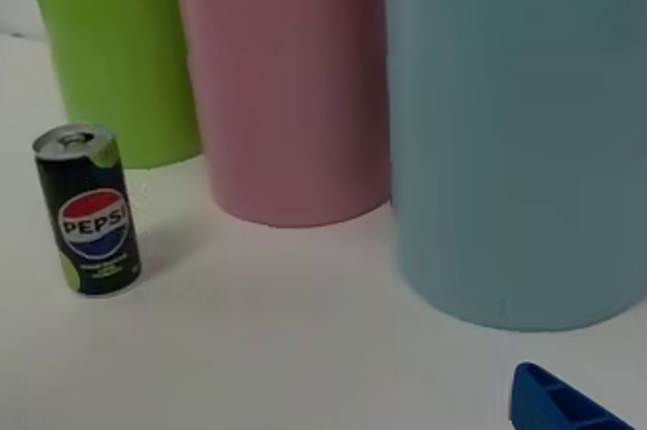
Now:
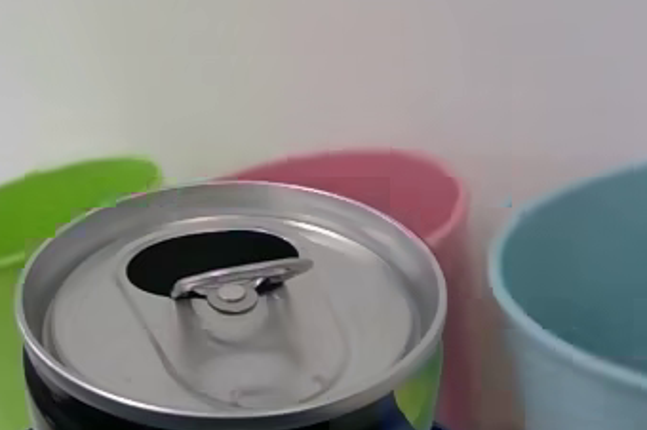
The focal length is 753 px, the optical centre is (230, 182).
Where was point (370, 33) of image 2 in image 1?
out of view
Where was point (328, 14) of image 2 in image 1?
out of view
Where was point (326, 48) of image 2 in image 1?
out of view
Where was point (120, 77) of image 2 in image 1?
out of view
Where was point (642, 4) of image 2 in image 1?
out of view
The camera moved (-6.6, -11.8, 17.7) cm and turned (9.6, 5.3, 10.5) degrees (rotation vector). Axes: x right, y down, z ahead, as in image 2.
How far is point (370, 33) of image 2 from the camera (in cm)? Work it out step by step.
Same point in image 1: out of view, so can't triangulate
Estimated depth ~ 42.7 cm
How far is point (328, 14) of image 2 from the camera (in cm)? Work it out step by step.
Same point in image 1: out of view, so can't triangulate
Estimated depth ~ 43.6 cm
